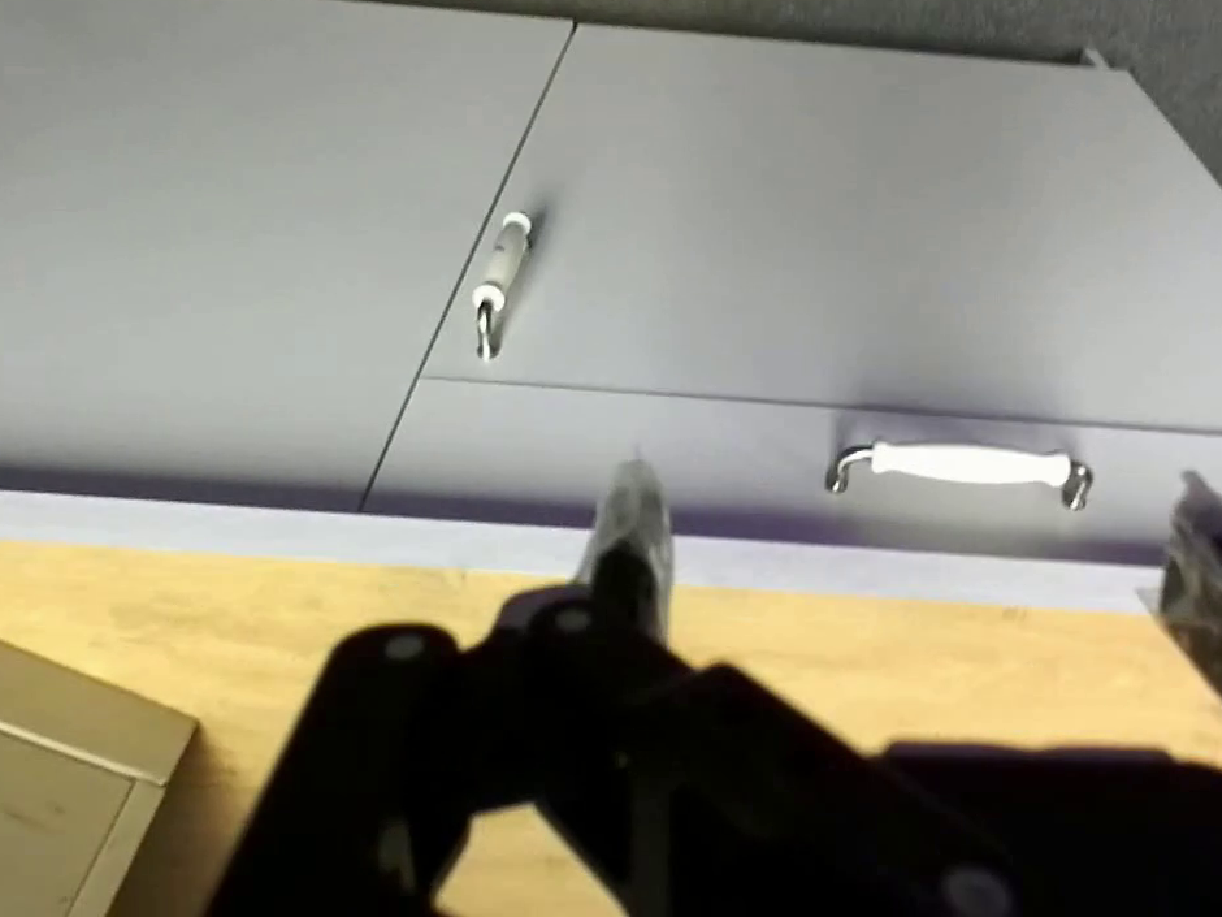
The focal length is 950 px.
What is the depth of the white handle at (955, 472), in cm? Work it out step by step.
Physical span ≈ 12.8 cm
Opposite edges: (832, 464), (1091, 482)
Span in pixels = sqrt((1091 - 832)^2 + (482 - 464)^2) = 260 px
Depth = focal length * physical span / span in pixels = 950 * 12.8 / 260 = 46.8 cm
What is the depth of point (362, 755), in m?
0.094
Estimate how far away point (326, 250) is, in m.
0.587
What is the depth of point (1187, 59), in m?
1.084
